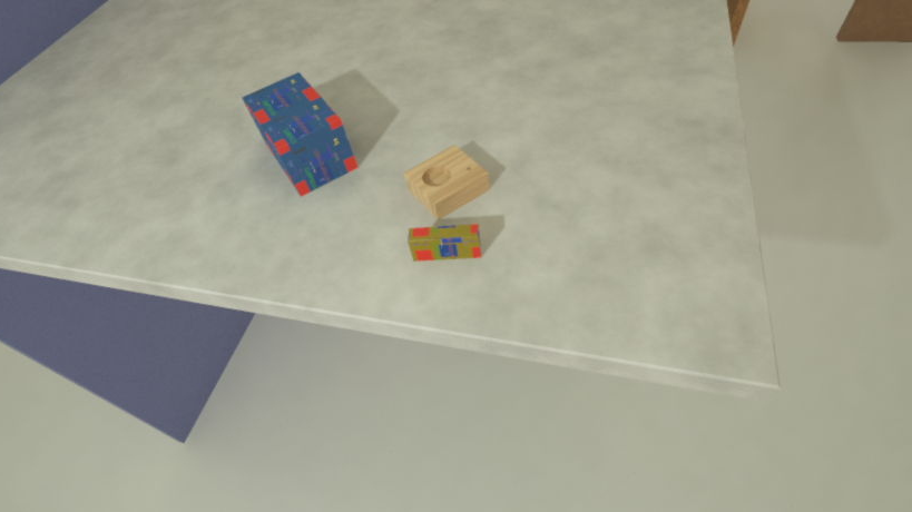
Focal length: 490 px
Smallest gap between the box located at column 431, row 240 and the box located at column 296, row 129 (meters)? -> 0.15 m.
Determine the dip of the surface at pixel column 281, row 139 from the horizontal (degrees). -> 1°.
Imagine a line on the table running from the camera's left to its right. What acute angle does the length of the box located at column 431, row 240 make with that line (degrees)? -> 1°.
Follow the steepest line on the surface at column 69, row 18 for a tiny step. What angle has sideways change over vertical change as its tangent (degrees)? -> 0°.
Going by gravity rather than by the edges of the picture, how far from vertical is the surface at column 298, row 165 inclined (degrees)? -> 0°.
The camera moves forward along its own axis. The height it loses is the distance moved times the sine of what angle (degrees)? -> 51°.
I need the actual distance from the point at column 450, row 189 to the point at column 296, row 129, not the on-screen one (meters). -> 0.18 m.
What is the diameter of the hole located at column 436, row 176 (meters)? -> 0.03 m.
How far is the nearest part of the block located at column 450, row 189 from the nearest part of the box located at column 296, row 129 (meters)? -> 0.08 m.
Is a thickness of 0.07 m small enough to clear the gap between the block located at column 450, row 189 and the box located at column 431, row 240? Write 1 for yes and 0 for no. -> 0
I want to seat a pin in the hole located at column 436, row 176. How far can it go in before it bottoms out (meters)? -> 0.01 m.
